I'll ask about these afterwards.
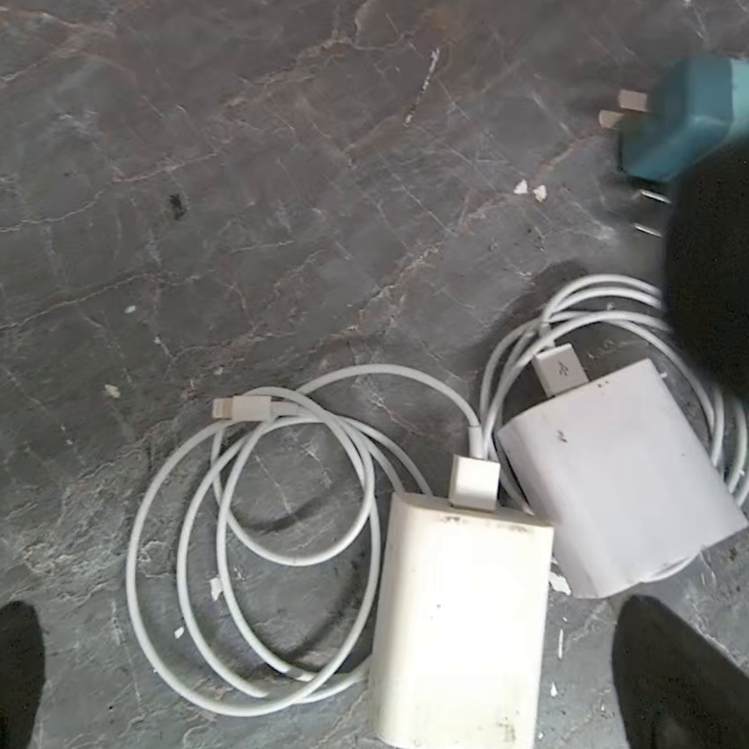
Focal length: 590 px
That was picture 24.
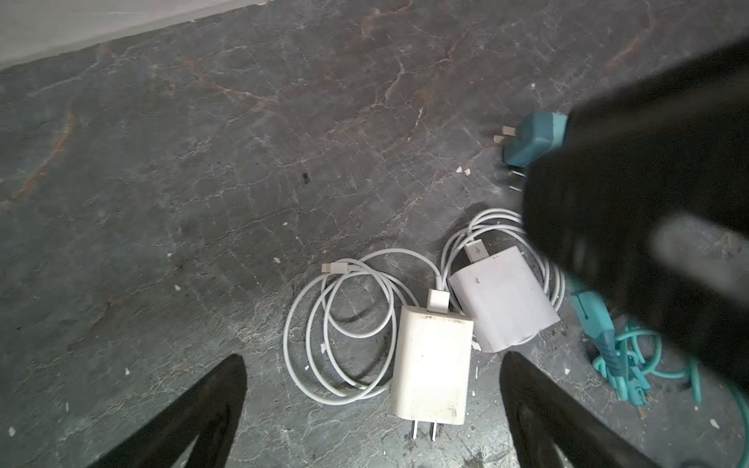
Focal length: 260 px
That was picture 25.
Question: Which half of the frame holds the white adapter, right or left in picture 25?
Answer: Right

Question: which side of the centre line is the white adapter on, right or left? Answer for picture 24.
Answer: Right

